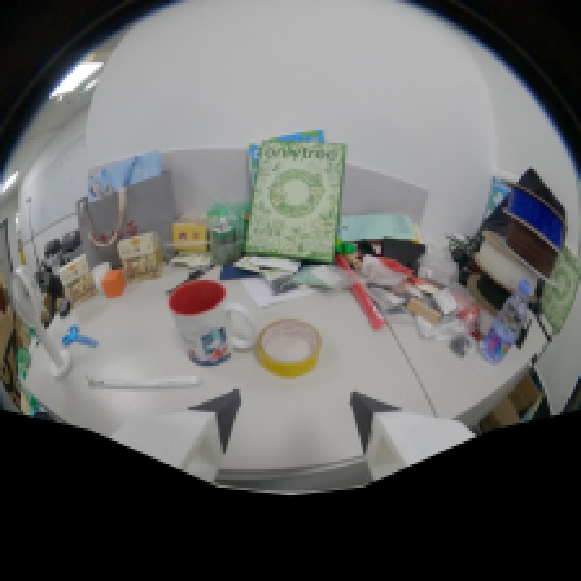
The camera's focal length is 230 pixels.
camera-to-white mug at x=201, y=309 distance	32 cm
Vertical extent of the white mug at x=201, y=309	10 cm
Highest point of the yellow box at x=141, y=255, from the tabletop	11 cm
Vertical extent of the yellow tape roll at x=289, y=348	3 cm
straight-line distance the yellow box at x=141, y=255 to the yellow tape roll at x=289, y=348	41 cm
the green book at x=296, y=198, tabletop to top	28 cm
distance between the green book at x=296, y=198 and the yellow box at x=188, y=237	29 cm
